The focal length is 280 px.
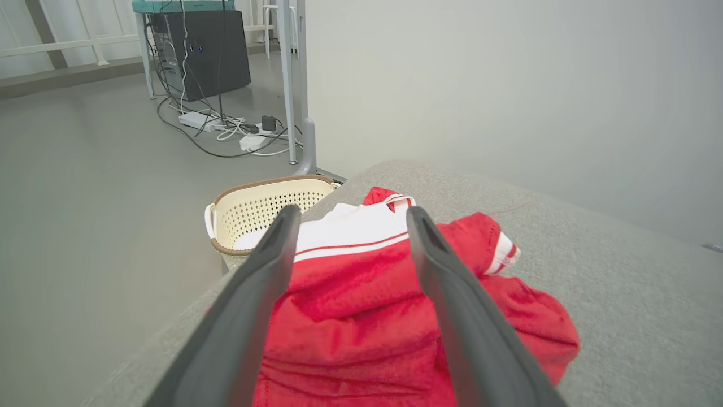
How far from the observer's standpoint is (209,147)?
1.172 meters

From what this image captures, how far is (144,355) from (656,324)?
14.75 inches

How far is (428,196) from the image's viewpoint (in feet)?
1.159

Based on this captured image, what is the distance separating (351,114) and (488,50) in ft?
1.260

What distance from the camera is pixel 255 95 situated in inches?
66.85

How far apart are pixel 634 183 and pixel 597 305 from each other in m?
0.453

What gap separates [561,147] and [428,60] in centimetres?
33.0

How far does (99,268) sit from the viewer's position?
65.9 centimetres

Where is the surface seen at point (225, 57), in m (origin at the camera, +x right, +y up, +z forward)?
(-0.831, 0.836, 1.679)

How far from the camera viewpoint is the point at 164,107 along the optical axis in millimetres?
1525

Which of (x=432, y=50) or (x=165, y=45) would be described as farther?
(x=165, y=45)

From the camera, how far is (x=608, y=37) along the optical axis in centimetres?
44.1

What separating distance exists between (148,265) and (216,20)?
1492mm

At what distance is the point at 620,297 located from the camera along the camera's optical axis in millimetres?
225

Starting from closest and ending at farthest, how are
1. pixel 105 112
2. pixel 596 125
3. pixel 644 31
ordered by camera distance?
1. pixel 644 31
2. pixel 596 125
3. pixel 105 112

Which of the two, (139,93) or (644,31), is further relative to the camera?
(139,93)

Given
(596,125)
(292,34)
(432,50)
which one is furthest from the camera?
(292,34)

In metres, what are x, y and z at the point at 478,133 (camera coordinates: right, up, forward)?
(0.267, 0.139, 0.627)

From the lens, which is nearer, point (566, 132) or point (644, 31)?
point (644, 31)

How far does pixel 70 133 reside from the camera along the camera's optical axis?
1250 millimetres

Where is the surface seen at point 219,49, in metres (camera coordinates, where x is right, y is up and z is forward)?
(-0.840, 0.862, 1.626)

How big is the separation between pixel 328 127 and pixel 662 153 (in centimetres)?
76.5

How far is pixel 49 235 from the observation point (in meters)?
0.748
